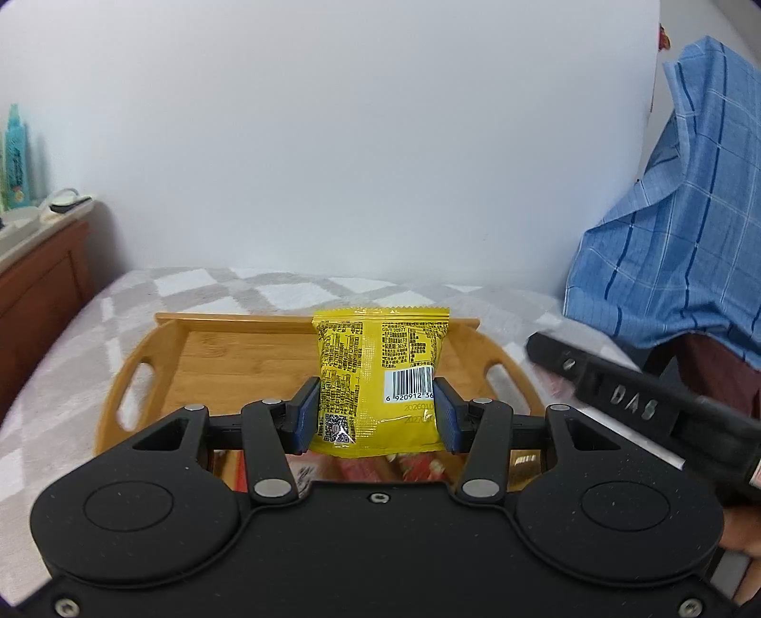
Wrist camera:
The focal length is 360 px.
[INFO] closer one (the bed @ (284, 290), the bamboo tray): The bamboo tray.
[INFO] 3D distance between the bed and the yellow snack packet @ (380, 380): 37.9 cm.
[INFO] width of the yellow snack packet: 4.5 cm.
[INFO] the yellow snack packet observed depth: 13.6 cm.
